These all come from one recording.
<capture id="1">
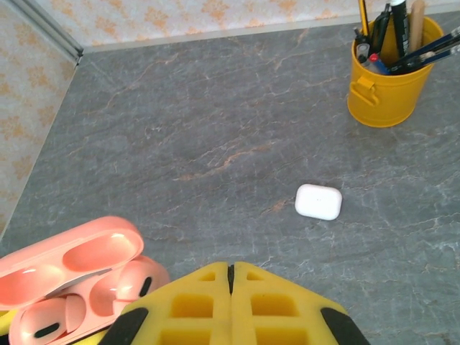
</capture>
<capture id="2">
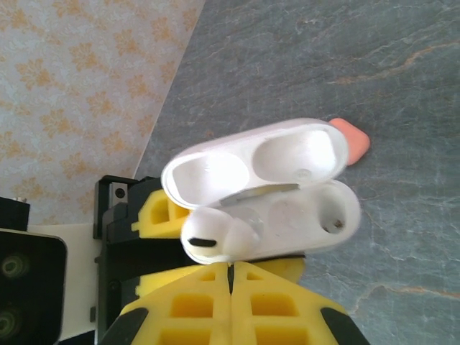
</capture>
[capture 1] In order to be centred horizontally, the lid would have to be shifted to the right.
